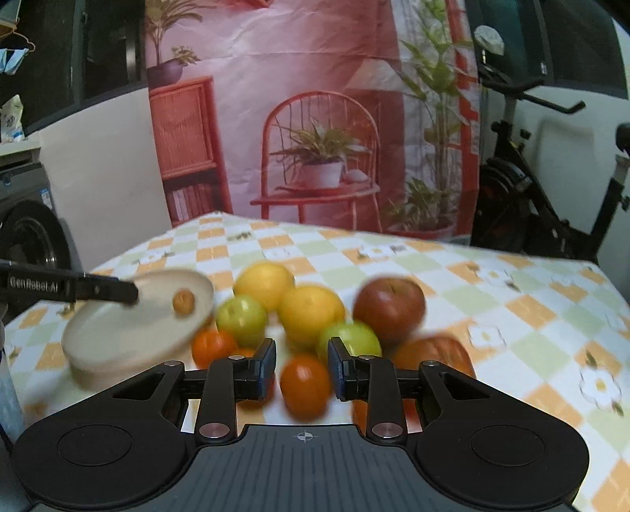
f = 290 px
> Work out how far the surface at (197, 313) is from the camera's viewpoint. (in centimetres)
~31.1 cm
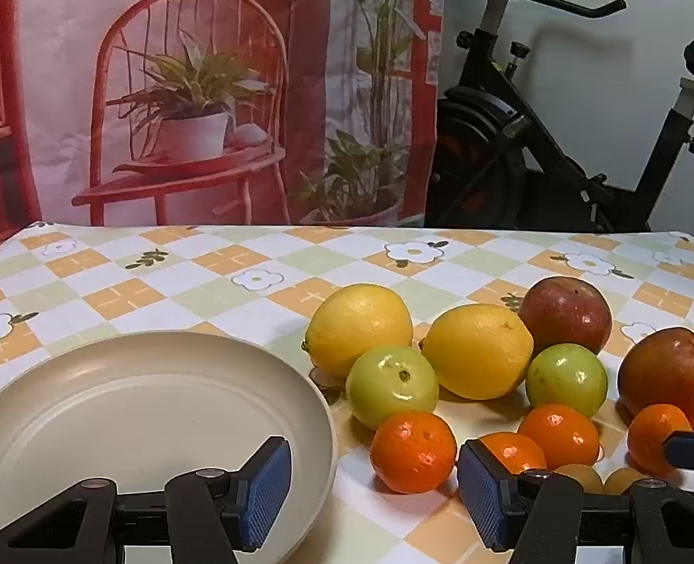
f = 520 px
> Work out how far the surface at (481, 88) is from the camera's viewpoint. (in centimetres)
~136.9 cm
